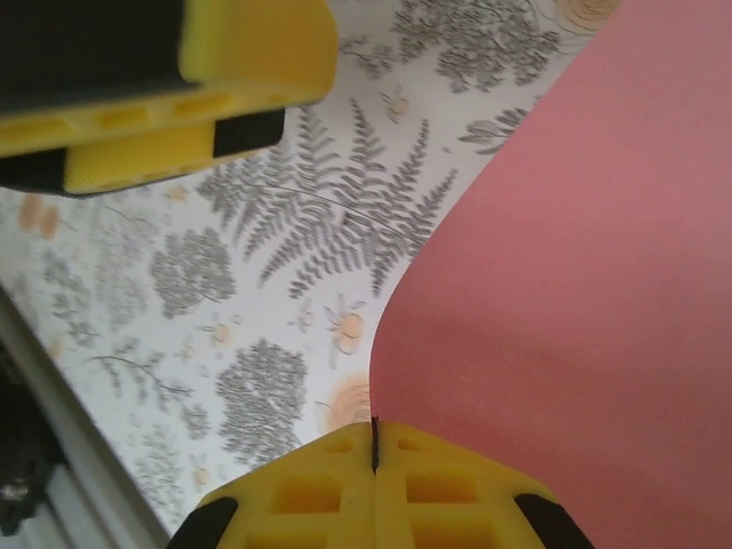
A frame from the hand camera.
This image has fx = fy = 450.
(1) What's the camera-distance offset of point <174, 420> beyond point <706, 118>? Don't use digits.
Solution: eleven centimetres
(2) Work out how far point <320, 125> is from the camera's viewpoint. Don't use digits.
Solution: twenty-two centimetres
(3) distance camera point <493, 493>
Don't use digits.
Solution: six centimetres
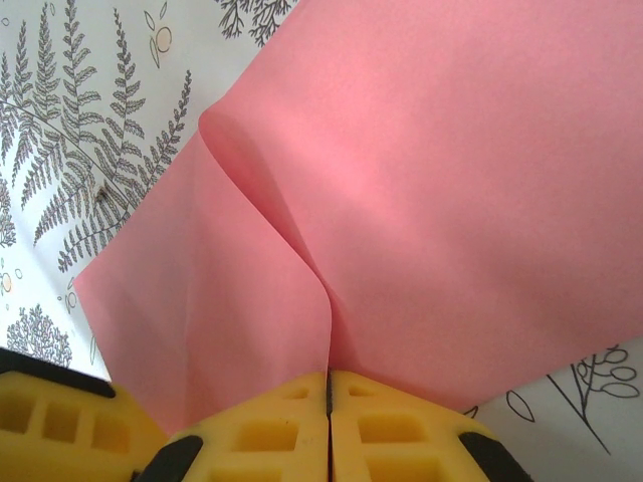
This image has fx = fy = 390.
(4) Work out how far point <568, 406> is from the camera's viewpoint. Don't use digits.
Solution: seven centimetres
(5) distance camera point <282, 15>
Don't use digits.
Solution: ten centimetres
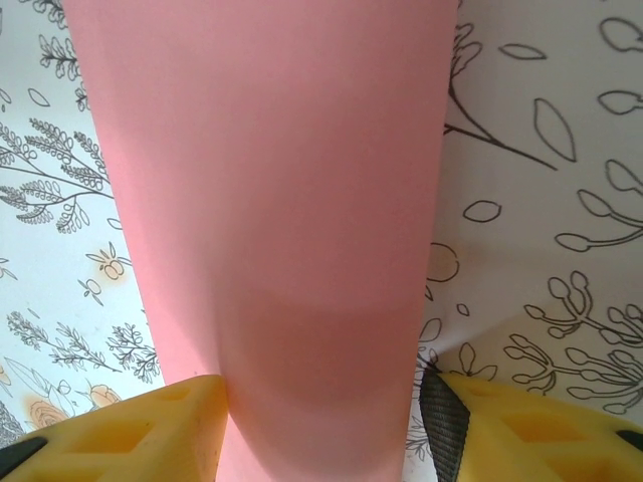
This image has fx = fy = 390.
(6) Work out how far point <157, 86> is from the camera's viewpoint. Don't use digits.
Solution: seven centimetres
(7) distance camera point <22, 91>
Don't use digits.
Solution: ten centimetres
